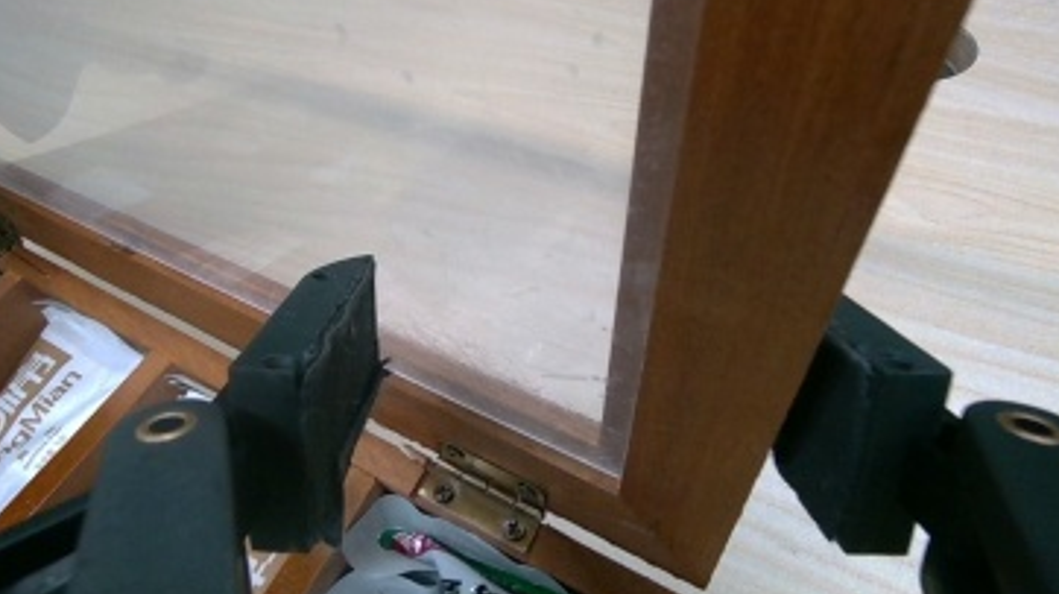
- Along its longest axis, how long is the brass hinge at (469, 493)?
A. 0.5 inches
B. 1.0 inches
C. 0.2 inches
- B
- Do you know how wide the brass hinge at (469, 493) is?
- 0.5 inches
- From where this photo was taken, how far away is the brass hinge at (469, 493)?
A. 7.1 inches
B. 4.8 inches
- B
